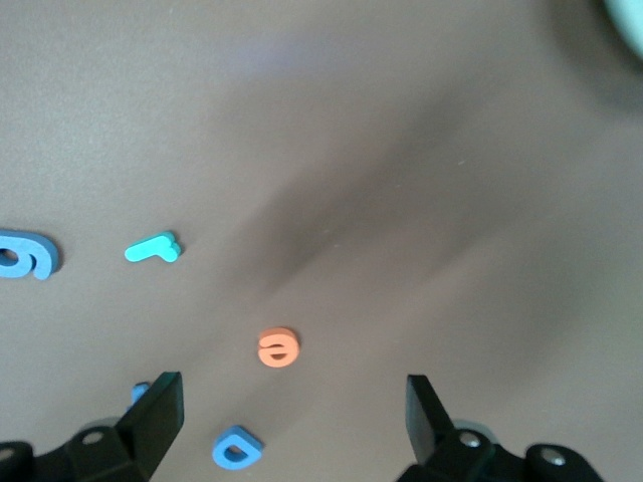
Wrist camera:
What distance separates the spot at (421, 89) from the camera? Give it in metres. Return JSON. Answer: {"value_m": 0.209}
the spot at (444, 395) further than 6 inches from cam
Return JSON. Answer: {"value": true}
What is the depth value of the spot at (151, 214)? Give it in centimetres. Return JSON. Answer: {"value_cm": 20.9}
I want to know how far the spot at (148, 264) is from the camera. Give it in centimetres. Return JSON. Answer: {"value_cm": 21.9}
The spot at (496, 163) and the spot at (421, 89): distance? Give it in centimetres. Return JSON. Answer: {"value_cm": 6.6}
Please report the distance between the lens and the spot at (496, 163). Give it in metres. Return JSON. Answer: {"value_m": 0.232}
